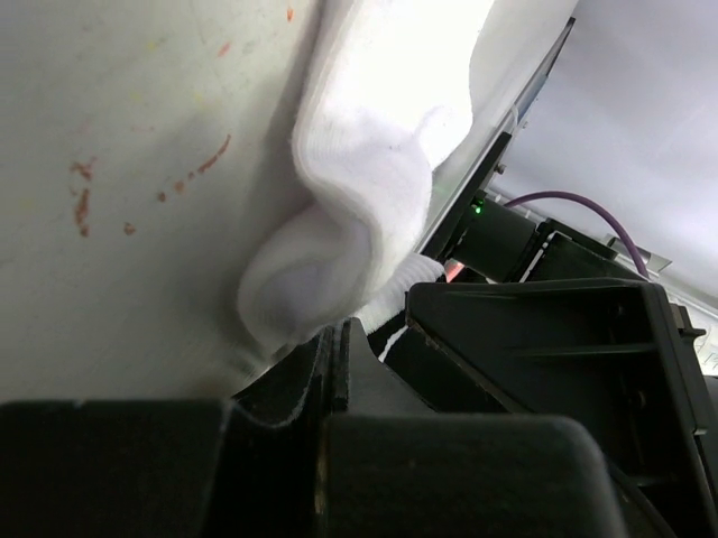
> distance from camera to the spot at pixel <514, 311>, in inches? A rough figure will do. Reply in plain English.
Depth: 6 in.
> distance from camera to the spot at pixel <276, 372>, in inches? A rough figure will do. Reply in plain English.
Depth: 4 in.
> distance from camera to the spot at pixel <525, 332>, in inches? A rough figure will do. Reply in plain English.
Depth: 6 in.
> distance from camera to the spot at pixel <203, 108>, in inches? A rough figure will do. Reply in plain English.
Depth: 2 in.
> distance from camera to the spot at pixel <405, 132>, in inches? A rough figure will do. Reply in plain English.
Depth: 4 in.
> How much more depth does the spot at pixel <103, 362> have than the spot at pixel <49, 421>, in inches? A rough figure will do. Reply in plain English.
My estimate is 1 in.
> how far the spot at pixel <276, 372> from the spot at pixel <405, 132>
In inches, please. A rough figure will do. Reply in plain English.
About 3 in.
